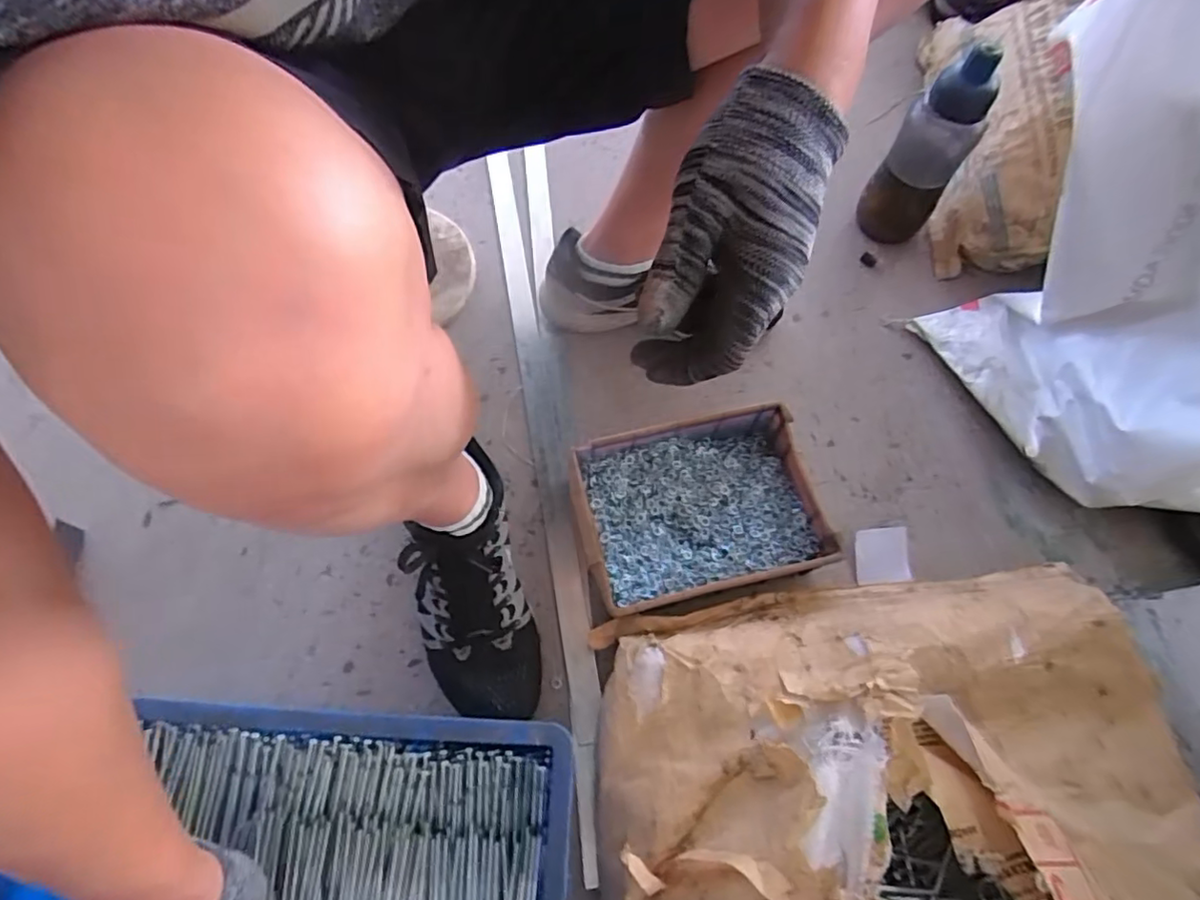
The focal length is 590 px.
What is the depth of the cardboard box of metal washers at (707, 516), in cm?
61.4
